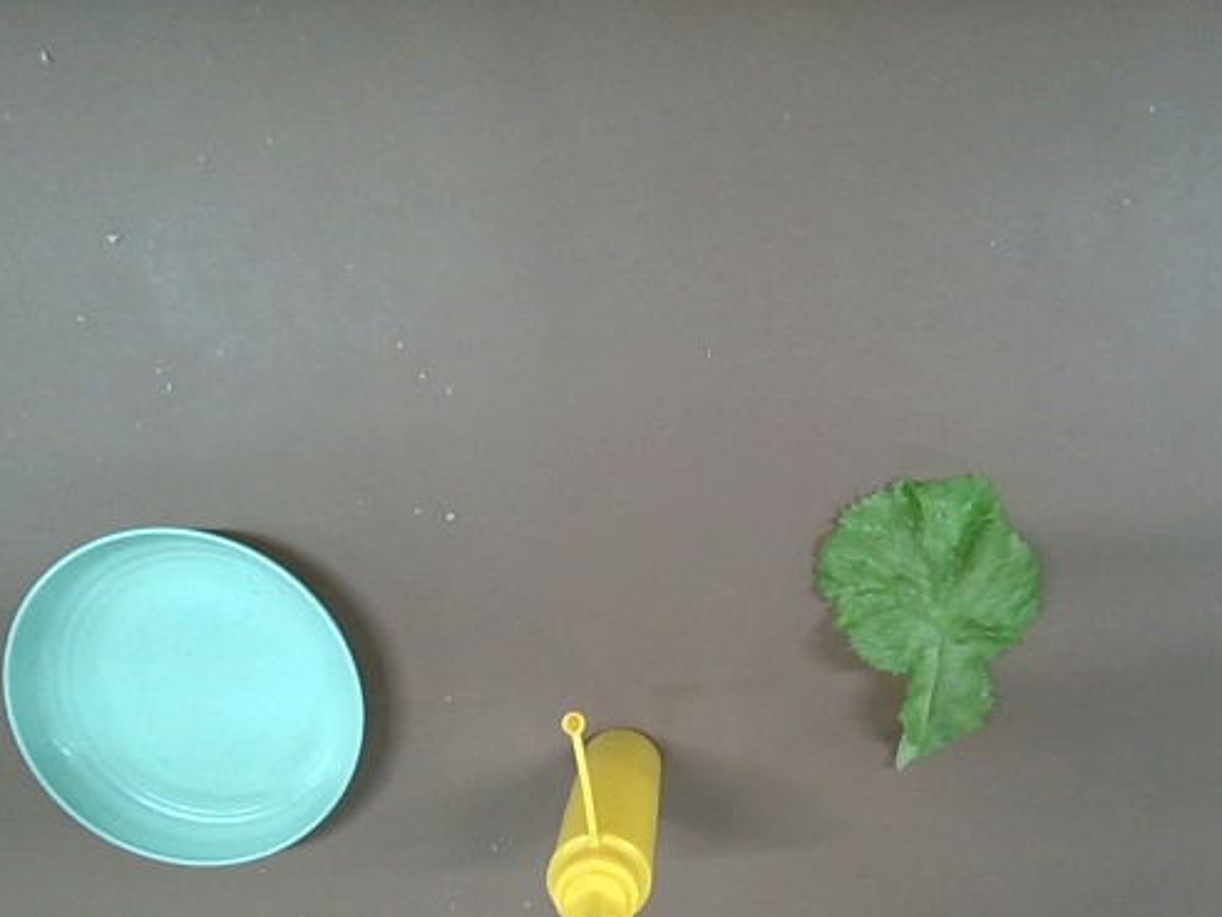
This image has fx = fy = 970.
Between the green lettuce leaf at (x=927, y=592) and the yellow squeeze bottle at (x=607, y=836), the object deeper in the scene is the green lettuce leaf.
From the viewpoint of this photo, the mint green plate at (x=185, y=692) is 21.8 inches away.
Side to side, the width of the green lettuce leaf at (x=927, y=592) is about 4.5 inches.
